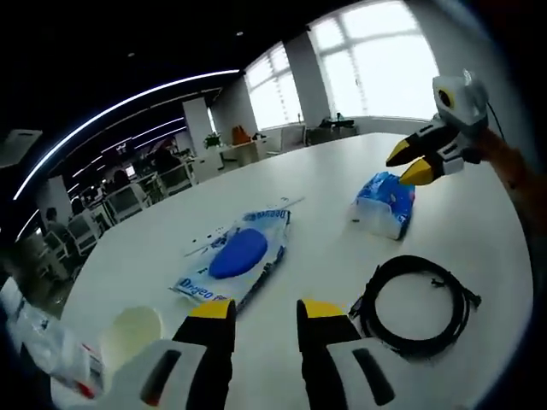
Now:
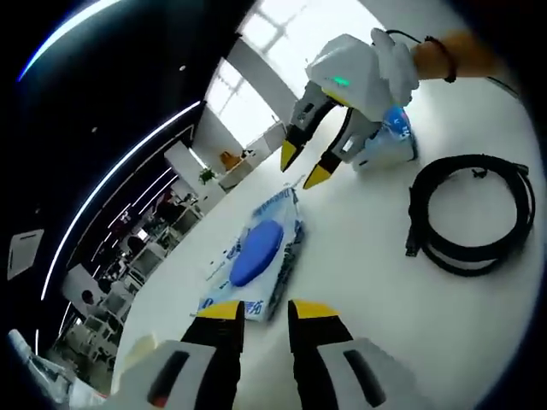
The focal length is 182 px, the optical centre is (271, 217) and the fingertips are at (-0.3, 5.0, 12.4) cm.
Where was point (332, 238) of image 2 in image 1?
[303, 274]
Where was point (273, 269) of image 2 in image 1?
[249, 278]
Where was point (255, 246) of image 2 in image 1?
[239, 248]
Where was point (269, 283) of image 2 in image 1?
[243, 288]
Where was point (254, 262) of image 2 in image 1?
[235, 263]
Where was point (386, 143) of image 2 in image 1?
[383, 214]
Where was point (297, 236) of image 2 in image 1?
[277, 259]
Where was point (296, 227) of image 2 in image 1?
[279, 251]
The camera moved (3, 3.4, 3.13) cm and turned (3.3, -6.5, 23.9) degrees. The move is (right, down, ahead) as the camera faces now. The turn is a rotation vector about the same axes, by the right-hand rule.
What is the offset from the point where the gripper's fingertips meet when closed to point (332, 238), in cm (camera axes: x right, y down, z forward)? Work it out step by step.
Match in image 1: (303, 274)
Lens distortion: small
Corrected for the turn = (303, 274) rotated by (-3.3, 6.5, -23.9) degrees = (349, 264)
Shift in y = 264 − 238 = 26 px
Pixels from centre = 264 − 217 = 47 px
Depth = (focal length × move down − pixels from centre × move ahead) / shift = (182 × 3.4 − 47 × 3.13) / 26 = (618.8 − 147.11) / 26 = 471.69 / 26 = 18.1 cm
Right of the camera ≈ 6.5 cm
Down from the camera ≈ 2.2 cm
From the fingertips = (right, down, depth) − fingertips = (6.5, 2.2, 18.1) − (-0.3, 5.0, 12.4) = (6.8, -2.8, 5.7) cm
Is that point where the fingertips would close? no
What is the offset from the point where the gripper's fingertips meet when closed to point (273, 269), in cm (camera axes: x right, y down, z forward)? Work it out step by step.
Match in image 1: (249, 278)
Lens distortion: small
Corrected for the turn = (249, 278) rotated by (-3.3, 6.5, -23.9) degrees = (298, 289)
Shift in x = 298 − 273 = 25 px
Pixels from centre = 298 − 271 = 27 px
Depth = (focal length × move right − pixels from centre × move ahead) / shift = (182 × 3 − 27 × 3.13) / 25 = (546 − 84.51) / 25 = 461.49 / 25 = 18.5 cm
Right of the camera = (x − centre x) × depth / focal length = (273 − 271) × 18.5 / 182 = 0.2 cm
Down from the camera = (y − centre y) × depth / focal length = (269 − 217) × 18.5 / 182 = 5.3 cm
From the fingertips = (right, down, depth) − fingertips = (0.2, 5.3, 18.5) − (-0.3, 5.0, 12.4) = (0.5, 0.3, 6.1) cm
Is that point where the fingertips would close? no
